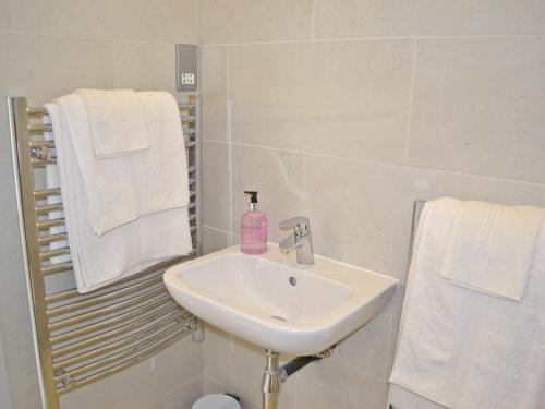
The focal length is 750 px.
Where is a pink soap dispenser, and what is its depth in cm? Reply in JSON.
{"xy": [253, 228], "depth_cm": 226.5}
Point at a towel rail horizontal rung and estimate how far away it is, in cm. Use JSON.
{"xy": [44, 110], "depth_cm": 199.8}
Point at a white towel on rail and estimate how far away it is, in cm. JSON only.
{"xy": [118, 240], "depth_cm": 214.6}
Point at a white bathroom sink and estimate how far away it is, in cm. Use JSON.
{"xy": [280, 297], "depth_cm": 219.3}
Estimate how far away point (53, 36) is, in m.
2.07
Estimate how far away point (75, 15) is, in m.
2.11
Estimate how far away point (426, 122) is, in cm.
195.4
